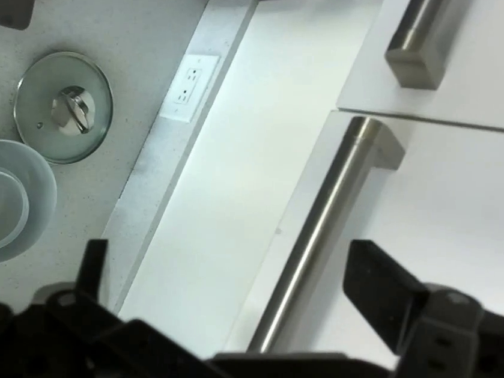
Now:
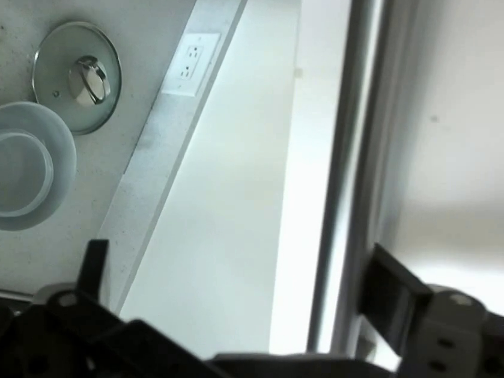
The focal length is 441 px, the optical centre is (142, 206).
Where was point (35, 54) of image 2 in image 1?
[17, 87]
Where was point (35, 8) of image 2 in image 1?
[17, 42]
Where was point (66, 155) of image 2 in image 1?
[46, 188]
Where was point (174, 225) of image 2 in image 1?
[162, 255]
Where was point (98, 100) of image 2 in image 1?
[85, 129]
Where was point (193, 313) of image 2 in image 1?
hidden
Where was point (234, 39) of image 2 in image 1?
[234, 61]
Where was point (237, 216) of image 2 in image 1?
[222, 252]
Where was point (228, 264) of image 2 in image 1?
[209, 302]
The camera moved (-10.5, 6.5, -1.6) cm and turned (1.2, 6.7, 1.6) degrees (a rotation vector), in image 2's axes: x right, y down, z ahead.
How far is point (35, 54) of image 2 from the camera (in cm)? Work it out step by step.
In image 1: (17, 87)
Lens distortion: small
Corrected for the turn = (17, 87) rotated by (-1.2, -6.7, -1.6) degrees = (-43, 97)
Disparity in x = -43 - 35 = -78 px
Pixels from centre = -43 - 142 = -185 px
Depth = (focal length * move right - pixels from centre * move ahead) / disparity = (441 * (-10.5) - (-185) * (-1.6)) / (-78) = (-4630.5 - 296) / (-78) = -4926.5 / (-78) = 63.2 cm
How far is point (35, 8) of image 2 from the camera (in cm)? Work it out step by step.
In image 1: (17, 42)
Lens distortion: small
Corrected for the turn = (17, 42) rotated by (-1.2, -6.7, -1.6) degrees = (-44, 50)
Disparity in x = -44 - 35 = -79 px
Pixels from centre = -44 - 142 = -186 px
Depth = (focal length * move right - pixels from centre * move ahead) / disparity = (441 * (-10.5) - (-186) * (-1.6)) / (-79) = (-4630.5 - 297.6) / (-79) = -4928.1 / (-79) = 62.4 cm
